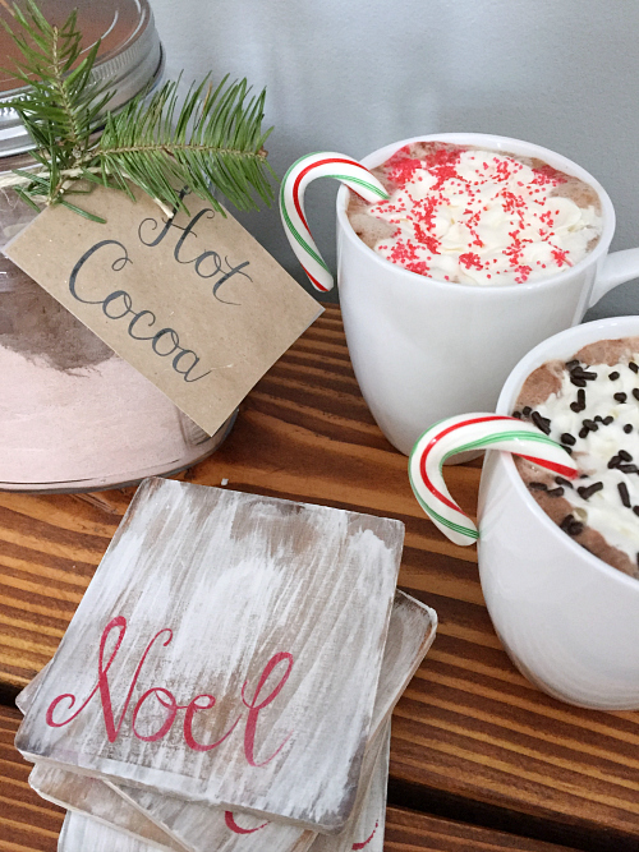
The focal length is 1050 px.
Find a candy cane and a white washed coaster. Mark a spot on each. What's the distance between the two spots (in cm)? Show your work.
Candy cane: pixel (464, 442), depth ≈ 29.2 cm
White washed coaster: pixel (231, 648), depth ≈ 31.6 cm
Offset in the image plane ≈ 9.1 cm
Depth offset = 31.6 - 29.2 = 2.4 cm
Straight-line distance = √(offset in the image plane² + depth offset²) = √(9.1² + 2.4²) = 9.4 cm
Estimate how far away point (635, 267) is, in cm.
34.9
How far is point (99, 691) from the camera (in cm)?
30.8
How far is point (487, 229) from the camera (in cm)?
35.1
